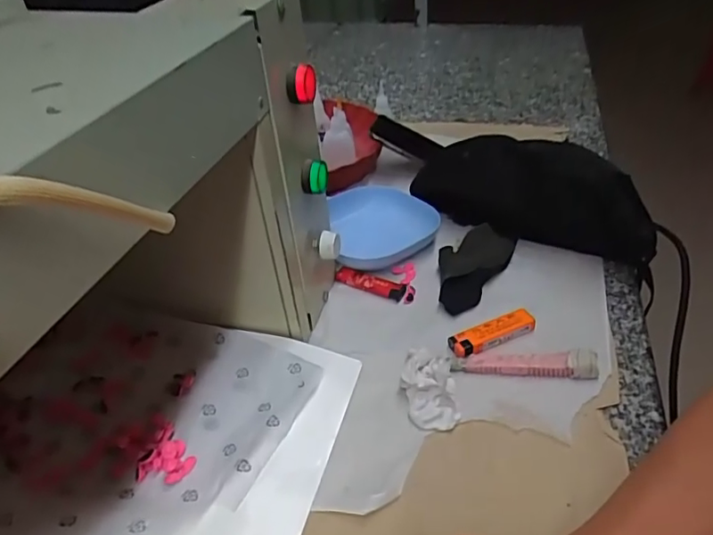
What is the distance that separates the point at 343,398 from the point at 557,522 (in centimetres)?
18.0

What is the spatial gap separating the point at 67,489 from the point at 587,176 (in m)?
0.498

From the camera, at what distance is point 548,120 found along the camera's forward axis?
2.718ft

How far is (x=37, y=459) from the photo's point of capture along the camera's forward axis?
0.412 m

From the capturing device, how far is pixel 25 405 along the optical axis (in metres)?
0.449

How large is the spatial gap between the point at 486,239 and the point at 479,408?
20.4 cm

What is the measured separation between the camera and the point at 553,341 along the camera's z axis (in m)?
0.471

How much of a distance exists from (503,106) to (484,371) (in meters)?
0.569

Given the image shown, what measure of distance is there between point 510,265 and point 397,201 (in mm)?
161

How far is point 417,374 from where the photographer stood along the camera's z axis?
435 millimetres

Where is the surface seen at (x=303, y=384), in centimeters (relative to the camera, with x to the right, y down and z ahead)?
(-4.1, 9.3, 43.4)

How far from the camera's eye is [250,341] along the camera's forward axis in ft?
1.550

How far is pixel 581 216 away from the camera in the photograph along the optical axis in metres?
0.533

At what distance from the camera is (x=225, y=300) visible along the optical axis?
50.2cm

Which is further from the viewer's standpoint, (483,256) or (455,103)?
(455,103)

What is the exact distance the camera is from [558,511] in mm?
357

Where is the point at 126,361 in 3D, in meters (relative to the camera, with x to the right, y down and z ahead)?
(-0.195, 0.080, 0.477)

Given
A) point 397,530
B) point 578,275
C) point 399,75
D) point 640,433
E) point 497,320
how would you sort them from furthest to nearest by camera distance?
point 399,75
point 578,275
point 497,320
point 640,433
point 397,530

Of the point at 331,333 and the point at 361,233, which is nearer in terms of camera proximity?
the point at 331,333

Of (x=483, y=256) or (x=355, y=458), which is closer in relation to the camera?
(x=355, y=458)

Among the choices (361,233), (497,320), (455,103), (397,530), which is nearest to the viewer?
(397,530)

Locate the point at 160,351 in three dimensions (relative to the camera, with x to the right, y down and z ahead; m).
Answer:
(-0.168, 0.073, 0.483)

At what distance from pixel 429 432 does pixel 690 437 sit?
179 mm
